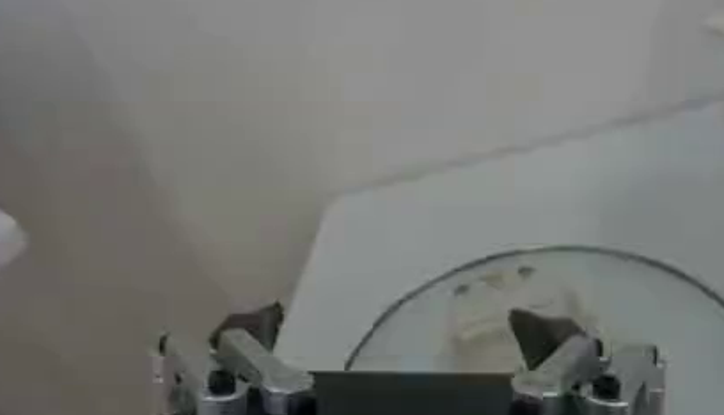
Prompt: ok so the lid seen at (710, 369) and pixel (490, 211), which one is further away from the camera in this shot
Response: pixel (490, 211)

Prompt: depth of pixel (36, 162)
Response: approx. 822 mm

Prompt: Range to pixel (2, 70)?
Response: approx. 758 mm

